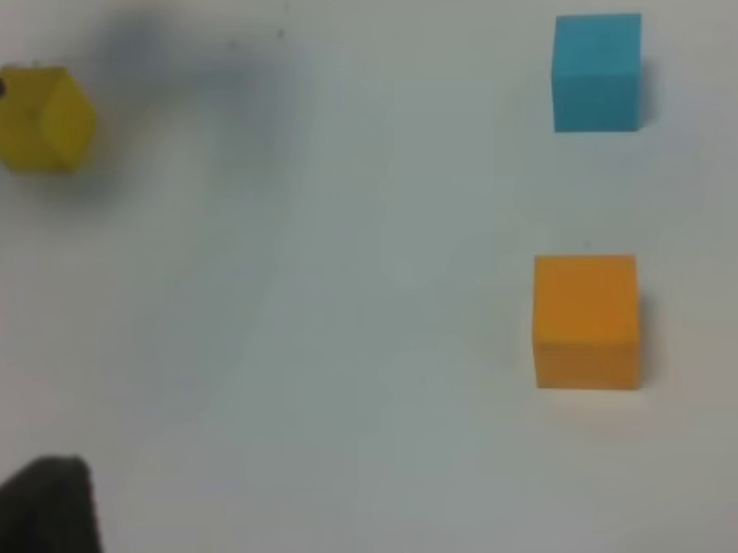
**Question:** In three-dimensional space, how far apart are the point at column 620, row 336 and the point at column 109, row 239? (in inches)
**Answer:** 10.3

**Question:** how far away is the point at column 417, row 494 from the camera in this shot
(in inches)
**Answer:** 14.5

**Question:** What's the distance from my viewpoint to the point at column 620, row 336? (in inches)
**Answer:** 13.9

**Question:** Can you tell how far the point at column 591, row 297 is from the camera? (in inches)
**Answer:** 14.3

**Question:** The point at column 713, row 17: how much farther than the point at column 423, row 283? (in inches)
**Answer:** 2.6

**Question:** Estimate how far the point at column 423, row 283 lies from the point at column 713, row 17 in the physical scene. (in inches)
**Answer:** 8.7

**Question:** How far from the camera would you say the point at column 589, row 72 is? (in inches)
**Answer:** 16.9

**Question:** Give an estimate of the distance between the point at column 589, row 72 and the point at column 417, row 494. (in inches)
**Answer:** 8.2

